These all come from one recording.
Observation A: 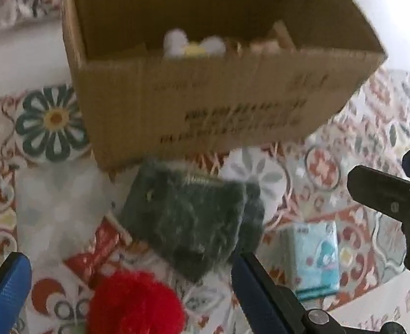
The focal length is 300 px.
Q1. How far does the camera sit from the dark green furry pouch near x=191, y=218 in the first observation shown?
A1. about 23.9 cm

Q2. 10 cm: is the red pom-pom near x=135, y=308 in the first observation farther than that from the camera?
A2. yes

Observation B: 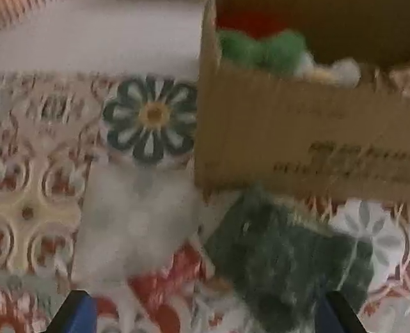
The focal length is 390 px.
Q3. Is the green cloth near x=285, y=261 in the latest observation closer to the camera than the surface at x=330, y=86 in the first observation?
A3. no

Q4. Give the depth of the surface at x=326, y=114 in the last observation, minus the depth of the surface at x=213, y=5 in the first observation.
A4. -8.2 cm

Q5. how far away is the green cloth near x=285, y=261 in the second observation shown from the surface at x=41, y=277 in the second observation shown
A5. about 18.1 cm

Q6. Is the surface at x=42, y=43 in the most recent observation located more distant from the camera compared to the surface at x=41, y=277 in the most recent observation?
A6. yes

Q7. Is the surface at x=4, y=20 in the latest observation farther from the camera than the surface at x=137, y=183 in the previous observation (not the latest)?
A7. yes

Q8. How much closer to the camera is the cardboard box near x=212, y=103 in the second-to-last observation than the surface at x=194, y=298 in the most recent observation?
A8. 7.8 cm

